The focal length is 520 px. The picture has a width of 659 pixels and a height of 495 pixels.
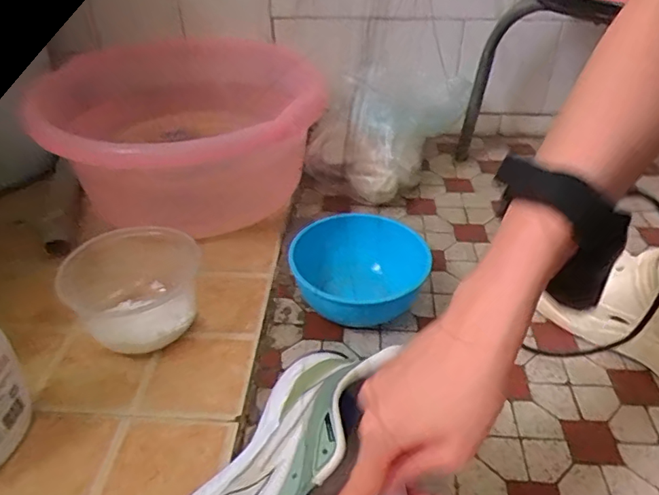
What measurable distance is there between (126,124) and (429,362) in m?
0.647

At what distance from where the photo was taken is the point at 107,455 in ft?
1.432

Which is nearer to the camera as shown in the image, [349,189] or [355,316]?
[355,316]

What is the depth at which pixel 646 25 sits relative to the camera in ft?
0.937

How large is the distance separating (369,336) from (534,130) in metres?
0.577

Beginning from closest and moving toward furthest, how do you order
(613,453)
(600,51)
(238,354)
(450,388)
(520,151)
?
1. (450,388)
2. (600,51)
3. (613,453)
4. (238,354)
5. (520,151)

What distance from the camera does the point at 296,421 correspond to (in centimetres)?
36.1

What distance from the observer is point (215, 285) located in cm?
60.2

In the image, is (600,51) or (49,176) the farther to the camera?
(49,176)

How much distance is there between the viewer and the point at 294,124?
2.105ft

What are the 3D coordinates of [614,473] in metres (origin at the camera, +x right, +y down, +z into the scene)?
(0.238, 0.188, 0.433)

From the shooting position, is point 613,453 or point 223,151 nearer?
point 613,453

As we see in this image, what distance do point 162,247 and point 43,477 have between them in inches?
10.26

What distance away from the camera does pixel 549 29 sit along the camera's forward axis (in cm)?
79.2

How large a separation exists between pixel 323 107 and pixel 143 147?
26.2 cm

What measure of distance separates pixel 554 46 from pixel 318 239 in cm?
54.4

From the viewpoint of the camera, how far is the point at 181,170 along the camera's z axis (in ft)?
1.854

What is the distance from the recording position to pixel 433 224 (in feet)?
2.353

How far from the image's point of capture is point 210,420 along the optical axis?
1.533 feet

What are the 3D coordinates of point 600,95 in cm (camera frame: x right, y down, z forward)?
(15.4, -8.7, 29.6)

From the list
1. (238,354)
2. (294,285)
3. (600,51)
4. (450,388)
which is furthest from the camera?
(294,285)

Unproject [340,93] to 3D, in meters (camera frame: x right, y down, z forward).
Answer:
(0.015, -0.220, 0.742)

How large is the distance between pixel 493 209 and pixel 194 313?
0.441 m
